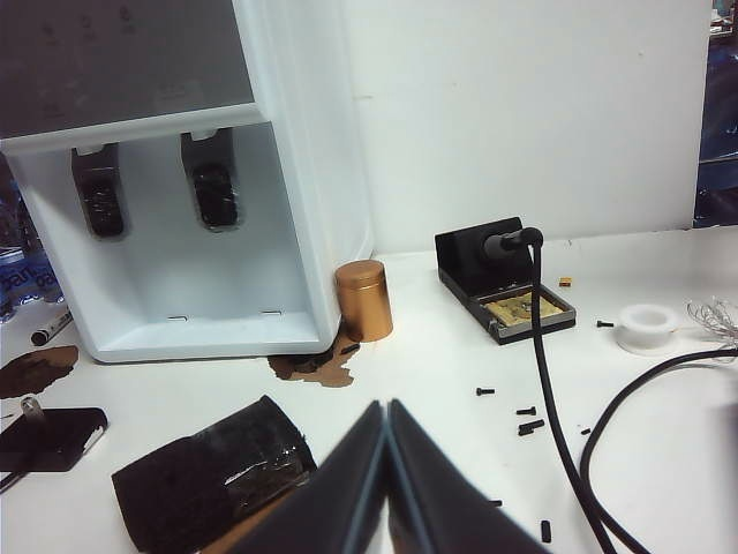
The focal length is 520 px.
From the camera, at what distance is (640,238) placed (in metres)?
0.58

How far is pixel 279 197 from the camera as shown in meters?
0.44

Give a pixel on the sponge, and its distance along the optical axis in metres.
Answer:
(213, 473), 0.291 metres

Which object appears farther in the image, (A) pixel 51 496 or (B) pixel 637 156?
(B) pixel 637 156

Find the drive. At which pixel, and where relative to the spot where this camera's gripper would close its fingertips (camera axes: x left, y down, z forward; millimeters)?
(29, 406), offset (256, 63, 307)

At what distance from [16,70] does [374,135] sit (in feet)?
1.13

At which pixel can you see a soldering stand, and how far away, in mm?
(502, 290), 494 mm

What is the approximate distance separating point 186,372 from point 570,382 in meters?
0.32

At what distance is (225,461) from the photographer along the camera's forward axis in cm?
29.9

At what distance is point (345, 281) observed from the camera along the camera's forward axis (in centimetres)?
45.2

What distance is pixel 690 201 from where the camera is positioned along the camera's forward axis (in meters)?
0.58

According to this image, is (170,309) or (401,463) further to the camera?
(170,309)

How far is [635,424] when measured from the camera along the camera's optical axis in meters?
0.33

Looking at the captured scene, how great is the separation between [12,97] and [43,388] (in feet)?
0.85

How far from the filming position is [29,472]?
1.247 ft

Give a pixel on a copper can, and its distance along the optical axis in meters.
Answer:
(363, 298), 0.458 meters

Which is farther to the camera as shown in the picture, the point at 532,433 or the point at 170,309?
the point at 170,309

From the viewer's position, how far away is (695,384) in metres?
0.36

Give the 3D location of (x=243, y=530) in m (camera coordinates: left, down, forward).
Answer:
(0.073, 0.140, 0.290)

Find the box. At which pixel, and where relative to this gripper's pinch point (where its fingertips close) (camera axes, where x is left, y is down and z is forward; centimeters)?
(50, 436), offset (22.9, 8.1, 28.9)

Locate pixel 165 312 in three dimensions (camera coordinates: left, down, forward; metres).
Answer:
(0.211, 0.037, 0.528)
